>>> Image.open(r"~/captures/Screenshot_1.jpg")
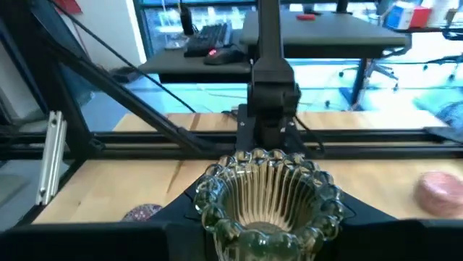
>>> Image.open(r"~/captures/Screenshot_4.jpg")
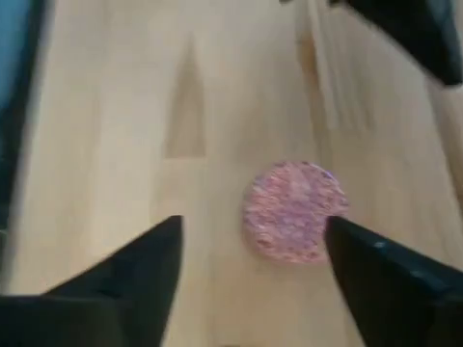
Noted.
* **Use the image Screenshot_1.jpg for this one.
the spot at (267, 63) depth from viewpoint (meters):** 0.366
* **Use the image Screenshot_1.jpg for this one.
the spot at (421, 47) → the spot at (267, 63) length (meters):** 3.751
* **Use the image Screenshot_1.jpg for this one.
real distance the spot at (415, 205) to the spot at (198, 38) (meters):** 0.812
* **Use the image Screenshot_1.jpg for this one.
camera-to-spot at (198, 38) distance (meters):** 0.879
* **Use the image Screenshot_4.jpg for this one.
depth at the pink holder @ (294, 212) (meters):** 0.217
